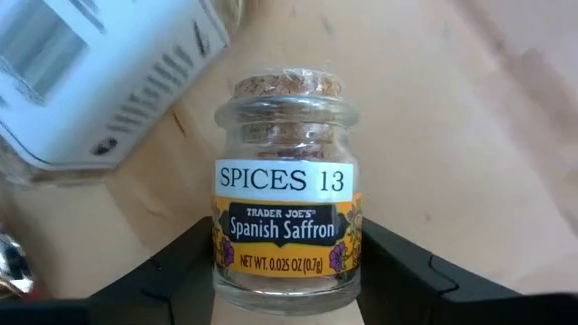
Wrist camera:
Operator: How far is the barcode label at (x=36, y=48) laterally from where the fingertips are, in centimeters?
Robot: left 6.8 centimeters
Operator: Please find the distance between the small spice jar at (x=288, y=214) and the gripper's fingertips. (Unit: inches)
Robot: 1.4 inches
